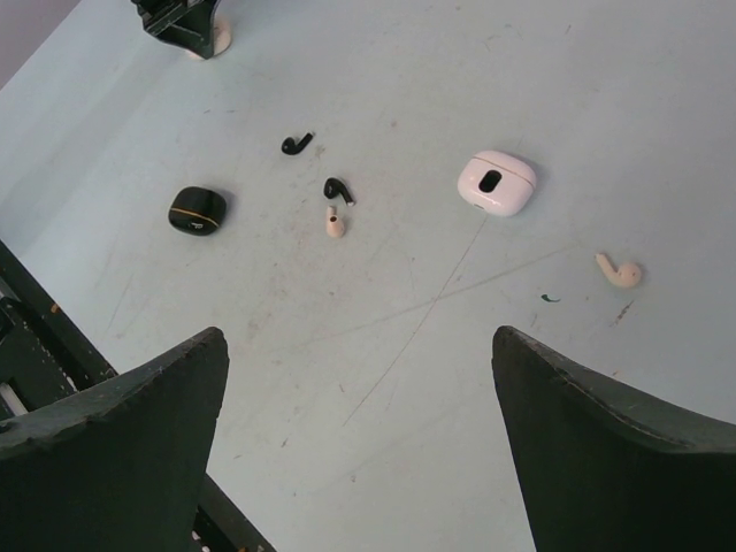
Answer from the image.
Query: distance camera pixel (x=390, y=520)
Roughly is fine.
Result: about 32 cm
Query: Determine whether pixel (x=623, y=291) is positioned at a distance of less than 21 cm from the camera. (yes/no)
Result: no
Query: Can you tell me whether pixel (x=170, y=62) or pixel (x=523, y=244) is closer to the camera?
Result: pixel (x=523, y=244)
